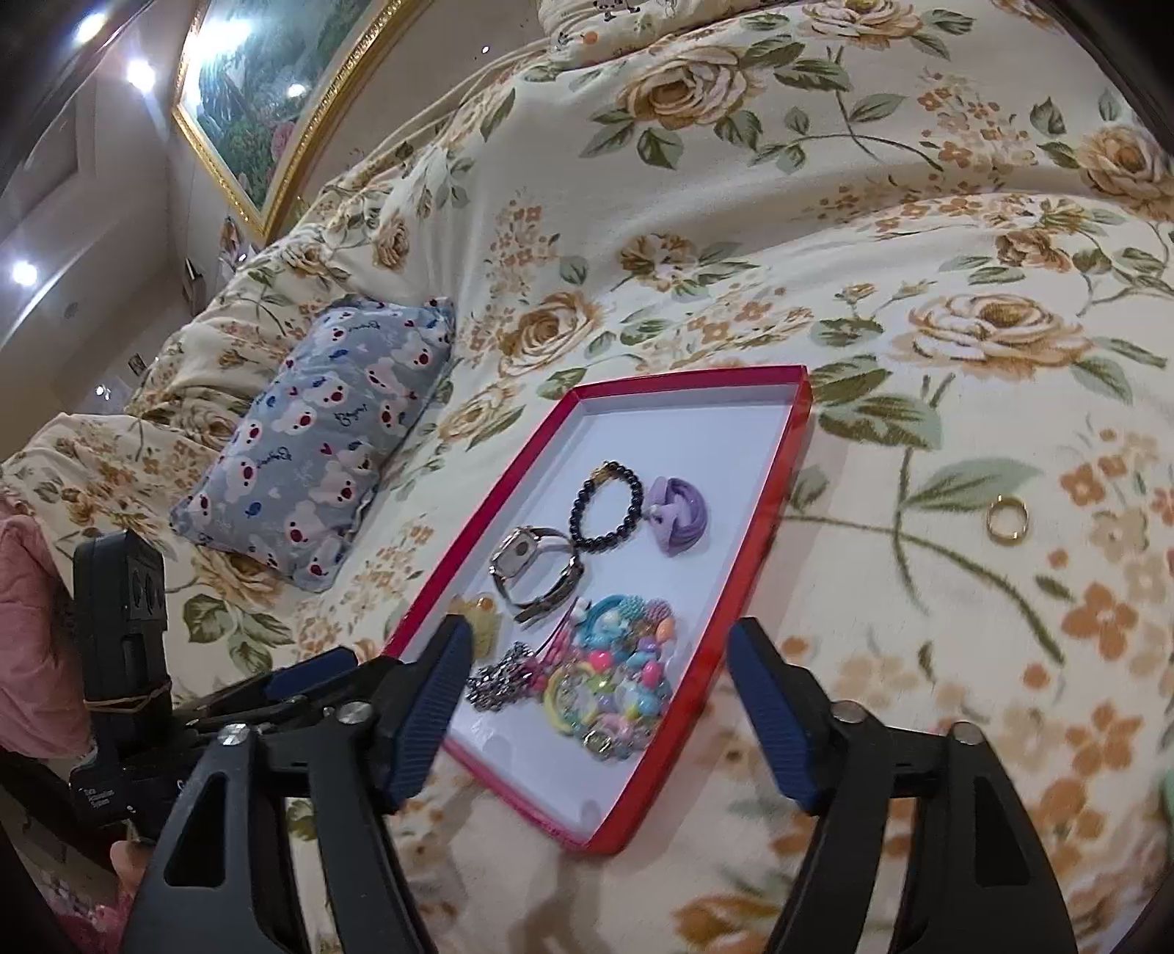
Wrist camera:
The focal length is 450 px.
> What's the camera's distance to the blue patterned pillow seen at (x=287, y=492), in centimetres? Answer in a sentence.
The camera sees the blue patterned pillow seen at (x=287, y=492) at a depth of 53.7 cm.
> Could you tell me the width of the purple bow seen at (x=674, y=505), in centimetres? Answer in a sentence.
Measured across, the purple bow seen at (x=674, y=505) comes to 3.4 cm.
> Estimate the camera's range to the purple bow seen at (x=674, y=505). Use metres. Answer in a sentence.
The range from the camera to the purple bow seen at (x=674, y=505) is 0.246 m.
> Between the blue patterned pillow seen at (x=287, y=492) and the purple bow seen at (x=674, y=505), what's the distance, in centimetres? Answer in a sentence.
The 3D distance between the blue patterned pillow seen at (x=287, y=492) and the purple bow seen at (x=674, y=505) comes to 56.3 cm.
